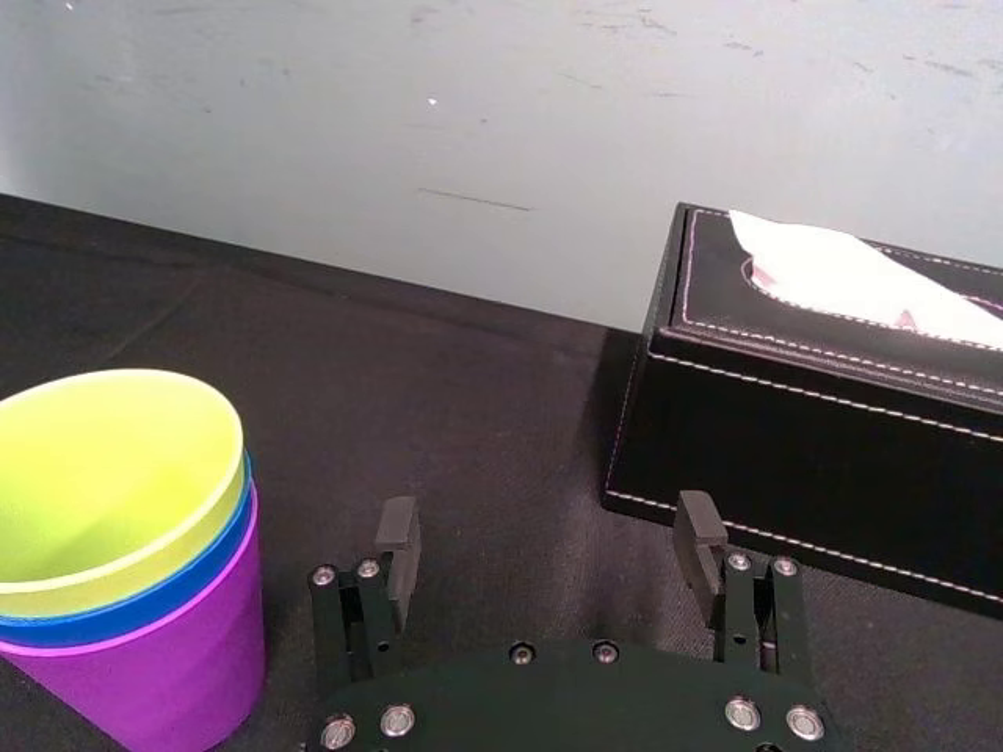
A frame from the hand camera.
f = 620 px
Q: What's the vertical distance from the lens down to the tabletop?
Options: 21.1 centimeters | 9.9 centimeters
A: 21.1 centimeters
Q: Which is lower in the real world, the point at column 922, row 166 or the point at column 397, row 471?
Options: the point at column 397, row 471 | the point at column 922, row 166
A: the point at column 397, row 471
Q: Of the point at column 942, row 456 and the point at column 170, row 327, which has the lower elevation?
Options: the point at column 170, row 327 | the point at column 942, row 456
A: the point at column 170, row 327
